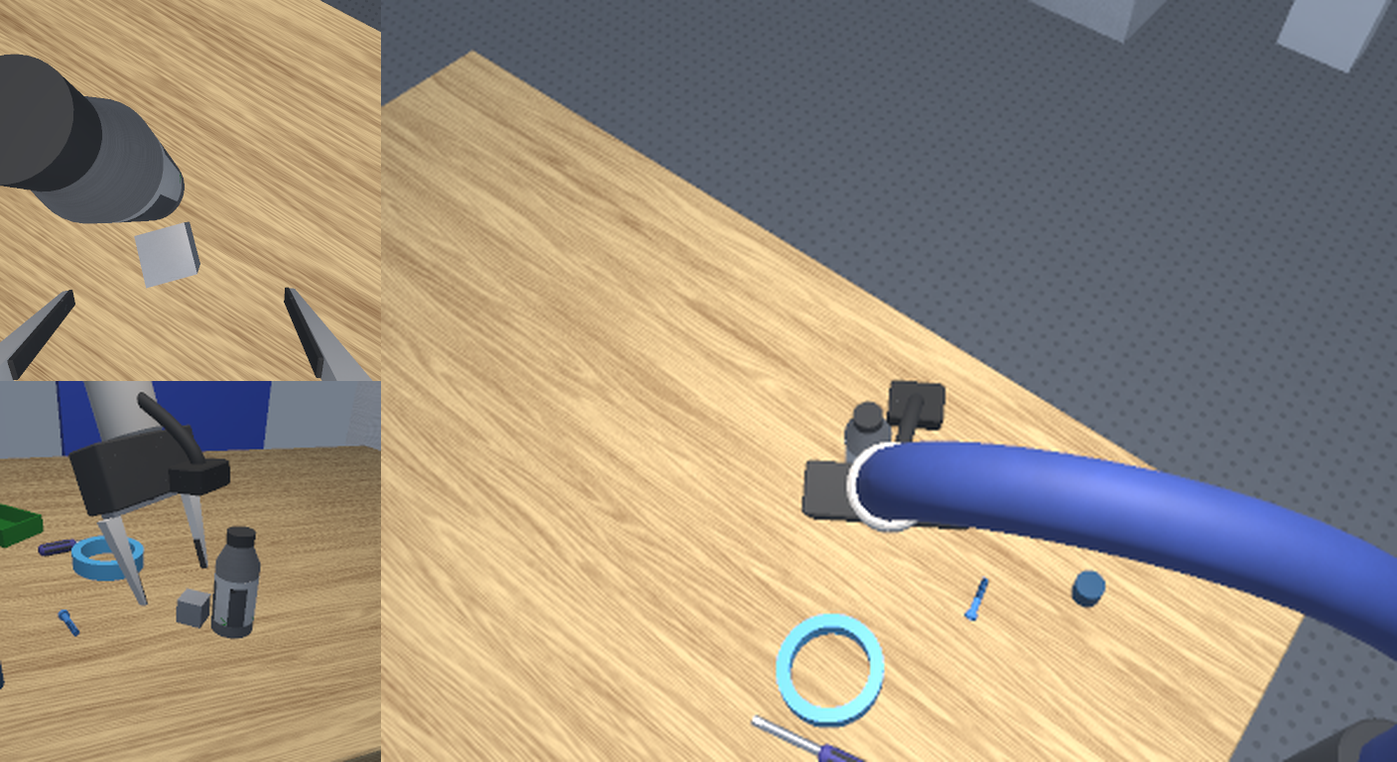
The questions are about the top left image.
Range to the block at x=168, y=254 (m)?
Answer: 0.135 m.
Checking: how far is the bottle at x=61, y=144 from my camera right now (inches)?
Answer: 2.1 in.
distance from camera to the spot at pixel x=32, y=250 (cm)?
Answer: 17.5 cm.
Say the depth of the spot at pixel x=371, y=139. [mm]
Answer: 158 mm.
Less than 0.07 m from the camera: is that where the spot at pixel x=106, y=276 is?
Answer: Nope.
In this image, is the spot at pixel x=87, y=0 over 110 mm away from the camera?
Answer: Yep.
